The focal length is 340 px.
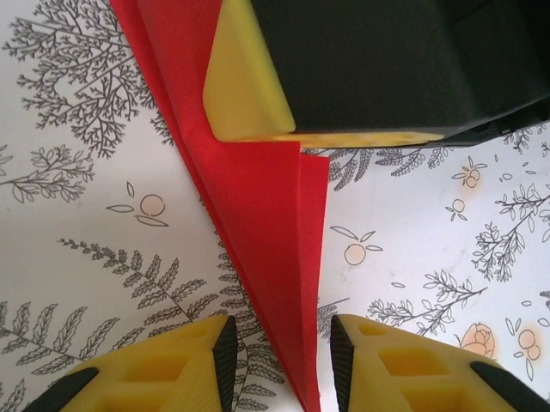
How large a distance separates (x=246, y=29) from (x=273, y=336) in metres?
0.091

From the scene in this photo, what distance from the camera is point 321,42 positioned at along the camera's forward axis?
0.215ft

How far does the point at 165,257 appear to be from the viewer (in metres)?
0.108

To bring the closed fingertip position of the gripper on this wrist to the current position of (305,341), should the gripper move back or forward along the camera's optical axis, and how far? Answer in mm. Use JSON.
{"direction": "forward", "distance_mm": 18}

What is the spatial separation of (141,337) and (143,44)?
9.5 cm

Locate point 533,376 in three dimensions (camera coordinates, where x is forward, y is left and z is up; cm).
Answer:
(13.9, -10.7, -7.1)

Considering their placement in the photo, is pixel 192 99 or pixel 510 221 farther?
pixel 510 221

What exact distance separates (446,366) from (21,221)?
116 millimetres

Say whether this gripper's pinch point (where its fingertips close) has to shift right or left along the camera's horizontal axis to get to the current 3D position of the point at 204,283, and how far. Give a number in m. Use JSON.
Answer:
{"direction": "left", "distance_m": 0.026}

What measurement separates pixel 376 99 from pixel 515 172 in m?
0.123

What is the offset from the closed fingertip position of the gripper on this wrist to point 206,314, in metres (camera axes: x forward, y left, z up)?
(0.015, 0.025, -0.001)

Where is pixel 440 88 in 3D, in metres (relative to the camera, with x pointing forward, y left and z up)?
(0.060, -0.029, 0.021)

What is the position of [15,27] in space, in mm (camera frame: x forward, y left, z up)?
(104, 82, 56)

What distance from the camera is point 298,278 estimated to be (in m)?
0.106

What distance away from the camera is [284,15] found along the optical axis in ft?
0.220

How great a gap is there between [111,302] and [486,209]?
15.0 centimetres

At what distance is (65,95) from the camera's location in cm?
10.5

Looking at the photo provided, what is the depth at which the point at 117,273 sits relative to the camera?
10.3 centimetres

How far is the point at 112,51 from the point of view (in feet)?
0.362

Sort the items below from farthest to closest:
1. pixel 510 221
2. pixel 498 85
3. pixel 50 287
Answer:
pixel 510 221 → pixel 50 287 → pixel 498 85

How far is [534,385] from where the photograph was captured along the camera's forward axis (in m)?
0.139

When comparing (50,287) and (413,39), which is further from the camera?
(50,287)

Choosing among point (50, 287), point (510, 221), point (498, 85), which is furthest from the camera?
point (510, 221)

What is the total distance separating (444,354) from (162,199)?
89 millimetres

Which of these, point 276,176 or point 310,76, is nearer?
point 310,76

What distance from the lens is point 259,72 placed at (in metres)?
0.070

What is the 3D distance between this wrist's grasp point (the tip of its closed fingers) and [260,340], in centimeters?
2.3
